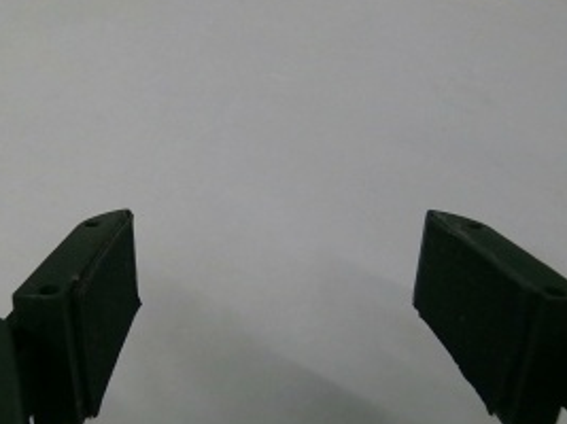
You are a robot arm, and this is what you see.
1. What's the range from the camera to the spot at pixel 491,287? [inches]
3.1 inches
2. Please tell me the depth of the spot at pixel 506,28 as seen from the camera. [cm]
27.2 centimetres
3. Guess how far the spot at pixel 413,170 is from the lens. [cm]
18.2 centimetres
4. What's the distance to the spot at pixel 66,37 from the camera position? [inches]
9.5 inches
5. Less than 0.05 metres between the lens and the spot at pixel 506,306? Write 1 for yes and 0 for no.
0
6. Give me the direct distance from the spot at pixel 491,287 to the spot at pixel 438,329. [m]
0.019 metres
